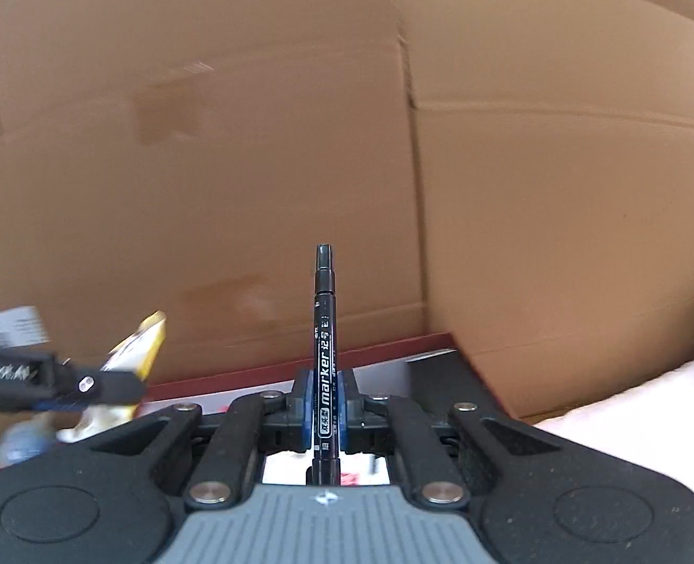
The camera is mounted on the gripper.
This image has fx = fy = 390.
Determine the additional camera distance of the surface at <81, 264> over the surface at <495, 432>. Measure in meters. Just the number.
0.190

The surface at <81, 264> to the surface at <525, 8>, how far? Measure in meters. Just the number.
0.421

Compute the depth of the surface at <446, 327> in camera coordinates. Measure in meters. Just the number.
0.334

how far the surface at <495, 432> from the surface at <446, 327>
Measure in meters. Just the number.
0.256

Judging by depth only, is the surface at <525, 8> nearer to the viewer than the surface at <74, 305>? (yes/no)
yes

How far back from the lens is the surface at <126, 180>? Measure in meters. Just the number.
0.255

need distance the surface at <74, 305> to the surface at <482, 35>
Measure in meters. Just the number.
0.403

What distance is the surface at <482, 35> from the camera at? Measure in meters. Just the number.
0.247

